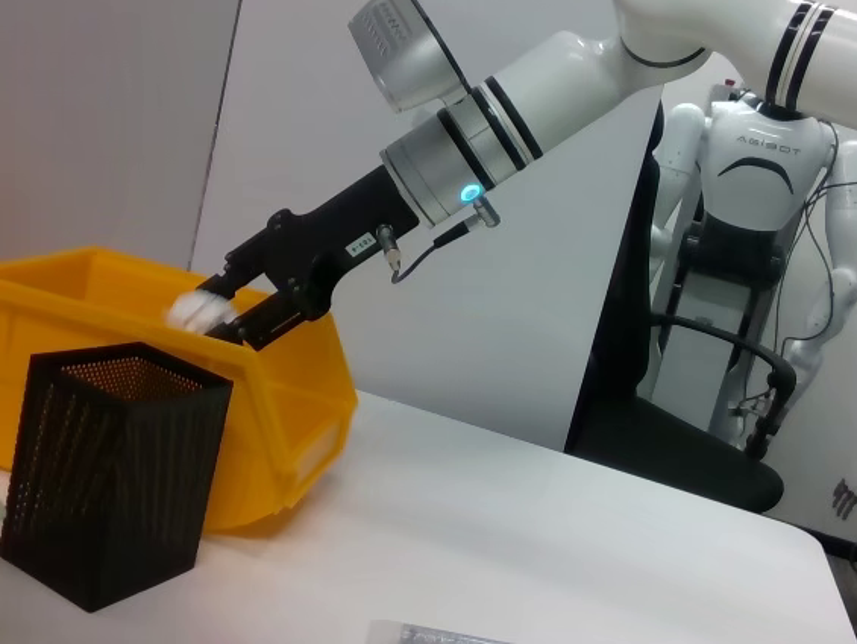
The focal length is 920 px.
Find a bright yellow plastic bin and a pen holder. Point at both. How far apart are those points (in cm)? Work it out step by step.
Bright yellow plastic bin: pixel (41, 321), depth ≈ 53.9 cm
Pen holder: pixel (119, 435), depth ≈ 43.8 cm
Difference across the image ≈ 9.7 cm
Depth difference = 53.9 - 43.8 = 10.1 cm
Straight-line distance = √(difference across the image² + depth difference²) = √(9.7² + 10.1²) = 14.0 cm
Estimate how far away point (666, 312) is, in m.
2.66
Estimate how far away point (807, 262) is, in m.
2.64
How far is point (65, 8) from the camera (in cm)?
77.0
